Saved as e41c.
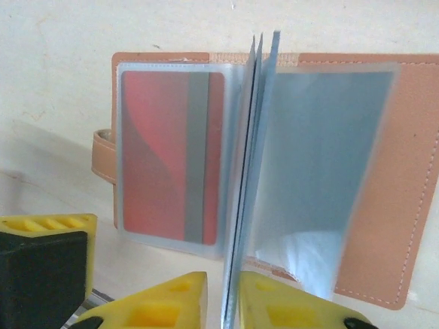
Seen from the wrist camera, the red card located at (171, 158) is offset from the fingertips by 26 millimeters left.
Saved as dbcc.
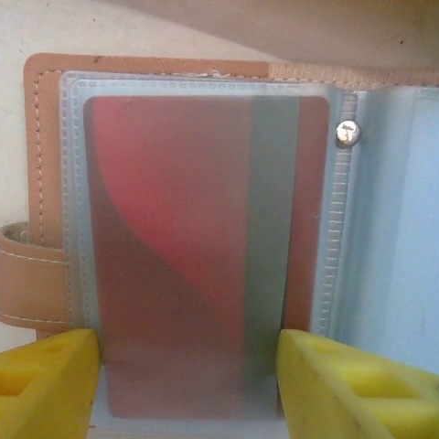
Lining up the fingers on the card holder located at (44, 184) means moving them 38 millimeters left and 38 millimeters up.
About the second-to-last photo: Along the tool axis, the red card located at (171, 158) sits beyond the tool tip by 69 millimeters.
